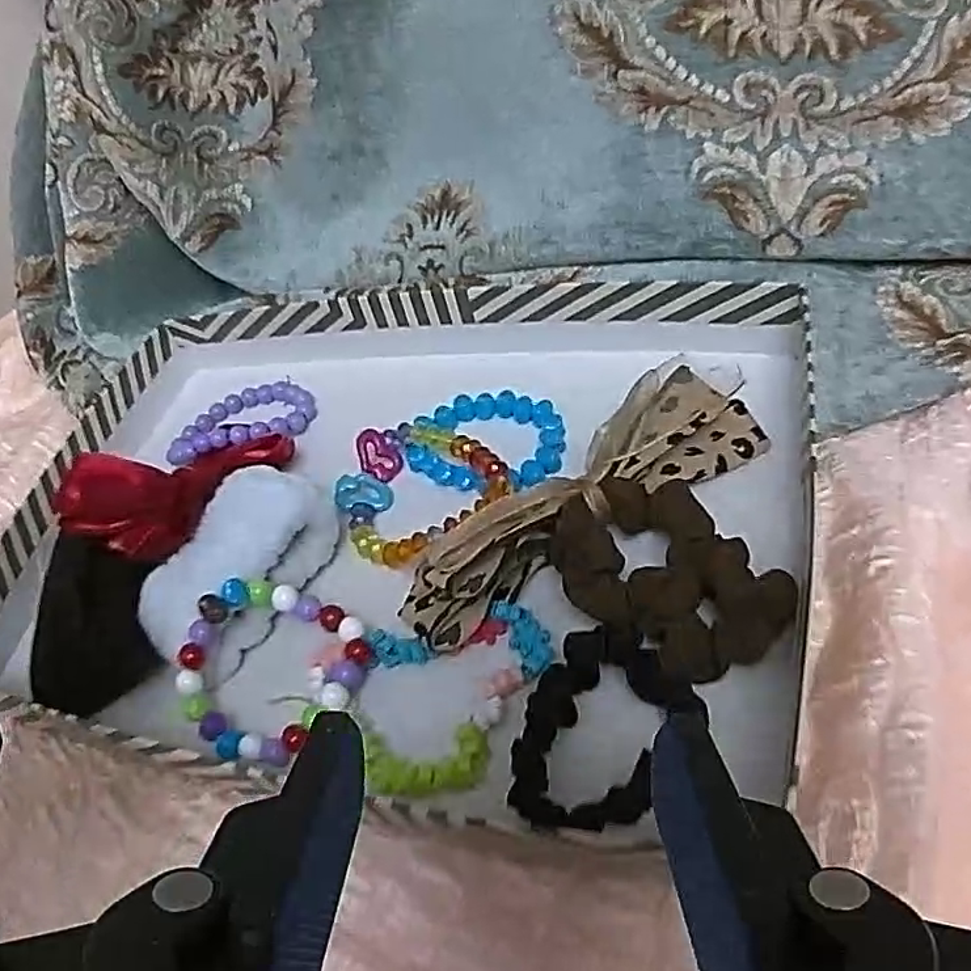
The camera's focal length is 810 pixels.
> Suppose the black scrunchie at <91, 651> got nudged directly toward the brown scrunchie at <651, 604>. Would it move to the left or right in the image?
right
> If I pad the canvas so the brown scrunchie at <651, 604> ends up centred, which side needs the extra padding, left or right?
right
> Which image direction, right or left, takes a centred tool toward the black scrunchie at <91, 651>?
left
